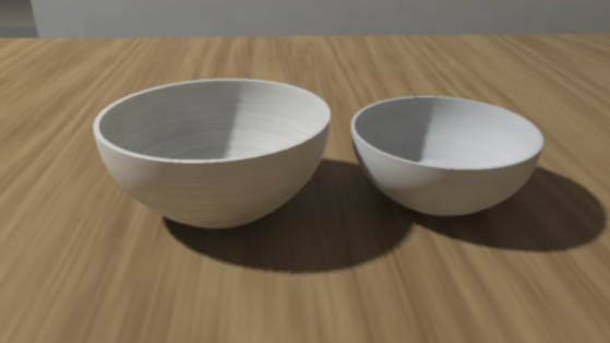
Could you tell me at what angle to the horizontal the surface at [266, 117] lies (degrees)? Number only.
68
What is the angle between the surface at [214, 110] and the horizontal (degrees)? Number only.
72
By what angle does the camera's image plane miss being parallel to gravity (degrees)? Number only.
27
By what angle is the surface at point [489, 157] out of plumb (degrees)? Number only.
42
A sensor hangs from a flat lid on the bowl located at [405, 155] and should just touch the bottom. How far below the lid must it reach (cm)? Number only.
3.2
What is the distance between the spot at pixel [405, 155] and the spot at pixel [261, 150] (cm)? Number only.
8.1
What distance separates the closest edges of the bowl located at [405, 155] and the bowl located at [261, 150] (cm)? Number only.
1.1
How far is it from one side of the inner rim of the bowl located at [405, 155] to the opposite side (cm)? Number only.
9.1
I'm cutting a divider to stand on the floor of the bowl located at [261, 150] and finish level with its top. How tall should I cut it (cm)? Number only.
4.3
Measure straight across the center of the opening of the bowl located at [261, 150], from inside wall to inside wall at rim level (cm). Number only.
10.2
